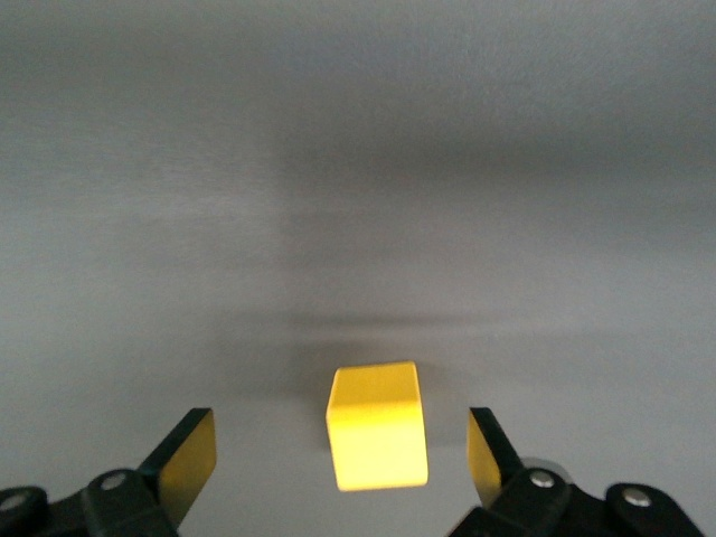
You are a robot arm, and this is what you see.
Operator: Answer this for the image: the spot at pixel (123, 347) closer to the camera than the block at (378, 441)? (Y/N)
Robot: N
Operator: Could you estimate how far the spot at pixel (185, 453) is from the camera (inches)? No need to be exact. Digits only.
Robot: 5
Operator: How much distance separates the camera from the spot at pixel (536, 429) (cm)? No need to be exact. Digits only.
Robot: 28
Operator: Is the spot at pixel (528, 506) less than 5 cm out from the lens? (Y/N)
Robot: N
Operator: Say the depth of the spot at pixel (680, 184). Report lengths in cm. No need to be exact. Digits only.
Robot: 24
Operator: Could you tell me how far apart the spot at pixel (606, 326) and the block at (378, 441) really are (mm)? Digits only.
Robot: 155
